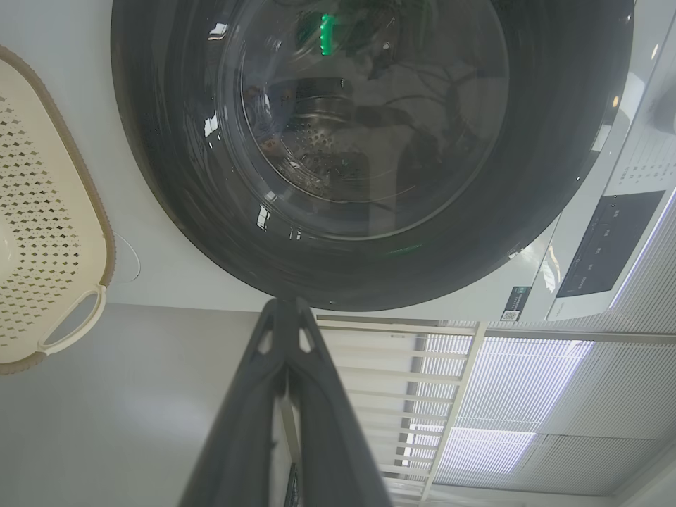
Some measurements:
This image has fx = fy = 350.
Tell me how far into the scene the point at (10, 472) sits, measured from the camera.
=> That's 377 mm.
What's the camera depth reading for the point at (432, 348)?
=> It's about 1709 mm away.
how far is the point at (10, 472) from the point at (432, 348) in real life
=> My estimate is 1600 mm.
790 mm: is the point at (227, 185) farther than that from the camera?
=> no
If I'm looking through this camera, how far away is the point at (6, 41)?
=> About 301 mm.
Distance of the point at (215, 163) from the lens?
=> Looks like 362 mm.
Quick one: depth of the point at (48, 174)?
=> Estimated at 351 mm.
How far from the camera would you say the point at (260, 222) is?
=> The depth is 401 mm.
